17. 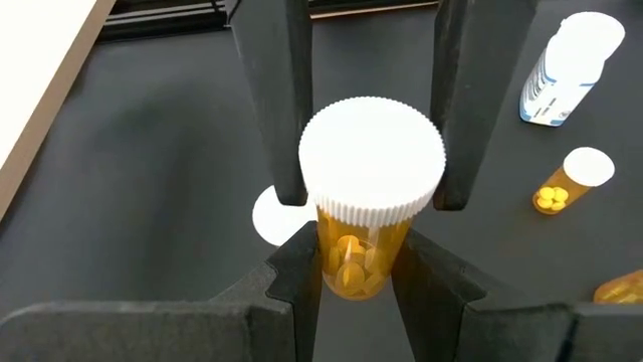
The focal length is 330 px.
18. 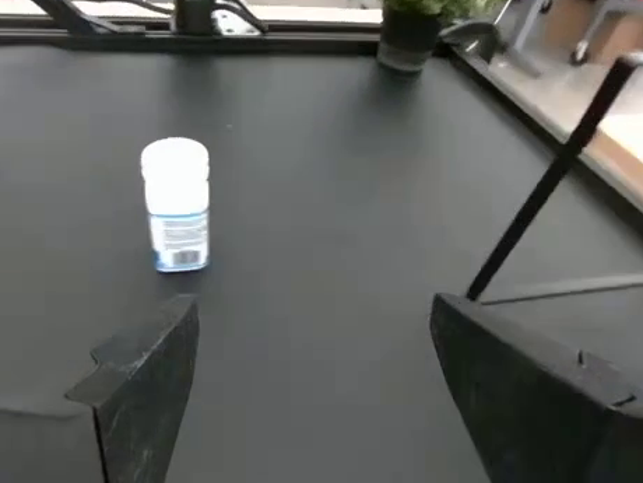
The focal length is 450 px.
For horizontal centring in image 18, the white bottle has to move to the right.
